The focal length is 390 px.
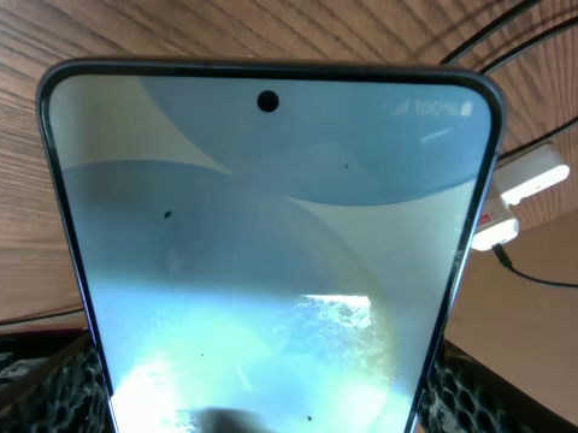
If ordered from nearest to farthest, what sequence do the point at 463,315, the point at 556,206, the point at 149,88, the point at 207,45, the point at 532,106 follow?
the point at 149,88 → the point at 207,45 → the point at 532,106 → the point at 556,206 → the point at 463,315

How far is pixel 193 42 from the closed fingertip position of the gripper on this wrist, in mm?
119

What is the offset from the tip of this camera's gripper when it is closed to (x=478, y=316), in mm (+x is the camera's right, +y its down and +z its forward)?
(357, 153, 645)

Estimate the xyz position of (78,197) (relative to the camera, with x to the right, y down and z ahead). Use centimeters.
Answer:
(-3.8, -0.3, 7.0)

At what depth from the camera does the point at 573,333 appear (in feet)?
2.141

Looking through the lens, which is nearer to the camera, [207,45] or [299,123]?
[299,123]

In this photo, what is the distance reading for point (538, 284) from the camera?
2.284 ft

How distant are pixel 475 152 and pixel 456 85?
12 mm

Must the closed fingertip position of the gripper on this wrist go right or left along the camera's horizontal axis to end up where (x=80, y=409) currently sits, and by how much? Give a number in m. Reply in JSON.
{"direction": "left", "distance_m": 0.038}

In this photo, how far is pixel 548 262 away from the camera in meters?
0.694

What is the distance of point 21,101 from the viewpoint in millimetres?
146

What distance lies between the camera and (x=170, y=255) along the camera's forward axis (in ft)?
0.246

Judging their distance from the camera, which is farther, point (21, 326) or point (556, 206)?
point (556, 206)

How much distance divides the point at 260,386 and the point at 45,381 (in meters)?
0.044

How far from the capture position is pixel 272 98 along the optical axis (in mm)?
64

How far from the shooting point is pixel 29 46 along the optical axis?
0.128 meters

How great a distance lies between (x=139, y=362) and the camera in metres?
0.086

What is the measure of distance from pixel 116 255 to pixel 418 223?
0.190 ft

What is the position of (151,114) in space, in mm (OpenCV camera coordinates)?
(-23, -17, 64)

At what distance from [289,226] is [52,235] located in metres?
0.223

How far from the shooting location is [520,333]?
0.695 meters

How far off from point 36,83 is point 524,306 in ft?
2.569

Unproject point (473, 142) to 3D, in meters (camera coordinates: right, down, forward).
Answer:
(0.031, -0.012, 0.067)

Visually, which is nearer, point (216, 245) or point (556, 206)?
point (216, 245)

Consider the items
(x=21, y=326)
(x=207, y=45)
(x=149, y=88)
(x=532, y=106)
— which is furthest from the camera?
(x=21, y=326)

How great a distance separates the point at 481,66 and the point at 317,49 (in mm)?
108

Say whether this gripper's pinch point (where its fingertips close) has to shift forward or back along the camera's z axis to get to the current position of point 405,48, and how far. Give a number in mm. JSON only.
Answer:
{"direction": "forward", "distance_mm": 94}
